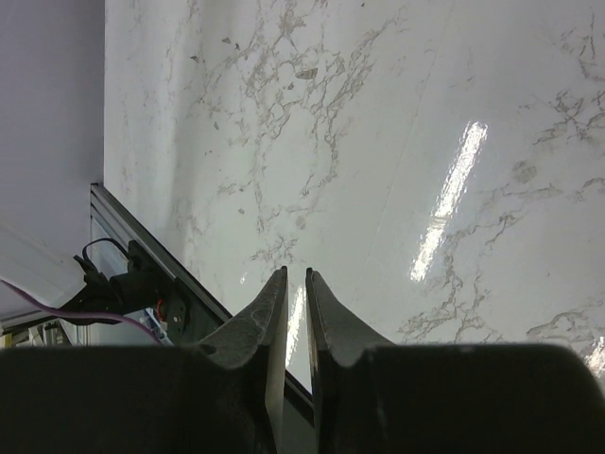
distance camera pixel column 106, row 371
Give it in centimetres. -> Approximately 3.3 cm.
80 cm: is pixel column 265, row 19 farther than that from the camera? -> no
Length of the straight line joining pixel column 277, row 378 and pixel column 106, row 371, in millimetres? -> Just about 76 mm.
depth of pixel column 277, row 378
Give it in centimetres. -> Estimated at 10.2 cm.
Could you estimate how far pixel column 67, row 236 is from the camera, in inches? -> It's roughly 31.0 in from the lens.
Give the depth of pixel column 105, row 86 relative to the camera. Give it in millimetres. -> Roughly 637 mm from the viewpoint.
